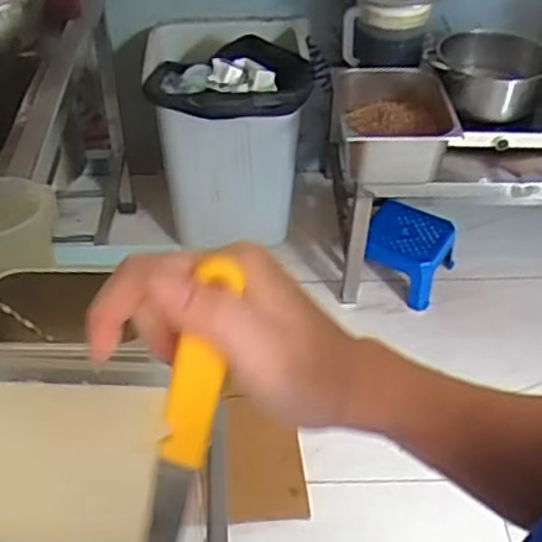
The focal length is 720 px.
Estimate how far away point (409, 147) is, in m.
1.637
